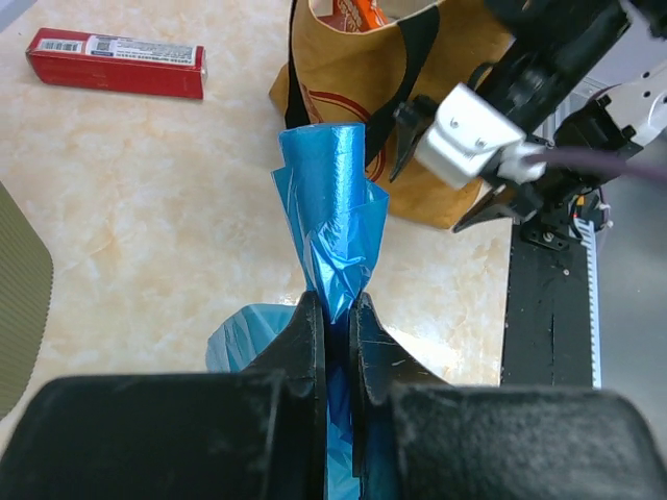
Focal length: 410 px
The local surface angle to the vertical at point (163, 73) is 10 degrees.
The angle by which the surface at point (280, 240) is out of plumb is 90 degrees.
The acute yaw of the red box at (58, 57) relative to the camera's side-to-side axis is 3 degrees.
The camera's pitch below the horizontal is 61 degrees.
